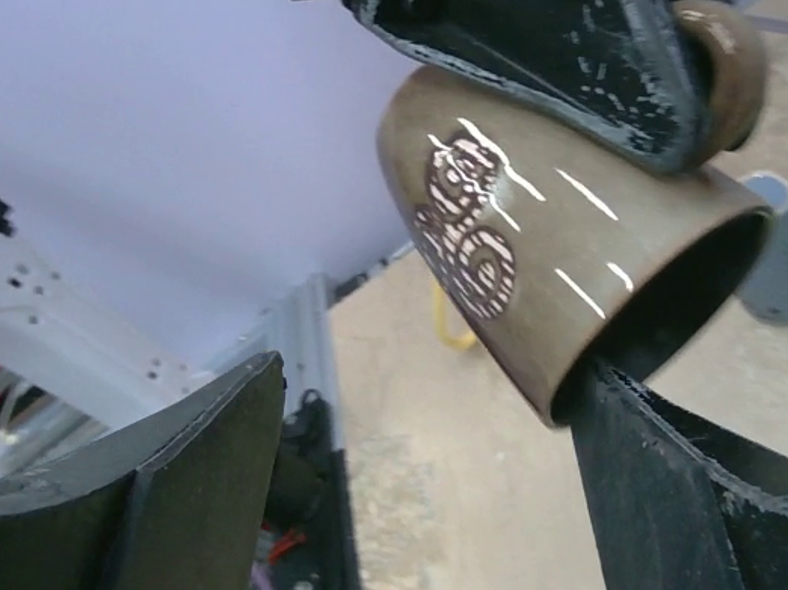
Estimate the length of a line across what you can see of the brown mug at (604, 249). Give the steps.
Real span ≈ 8.2 cm
Endpoints: (470, 82), (682, 346)
Span in the image = √((682 - 470)² + (346 - 82)²) = 339 px
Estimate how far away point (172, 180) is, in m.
0.68
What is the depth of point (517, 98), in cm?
13.5
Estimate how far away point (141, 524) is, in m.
0.07
